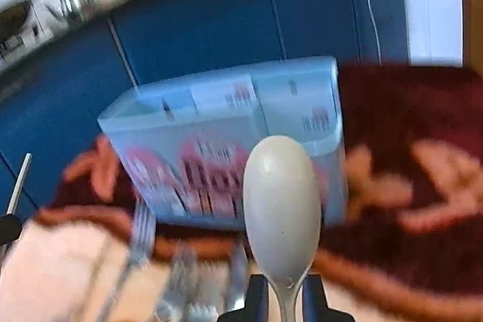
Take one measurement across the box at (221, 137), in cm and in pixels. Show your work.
True size ≈ 13.3 cm
Endpoints: (215, 71), (230, 228)
Size in pixels = √((230 − 215)² + (228 − 71)²) = 158 px
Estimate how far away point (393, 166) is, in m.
0.29
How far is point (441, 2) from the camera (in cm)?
114.6
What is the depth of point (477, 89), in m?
0.36
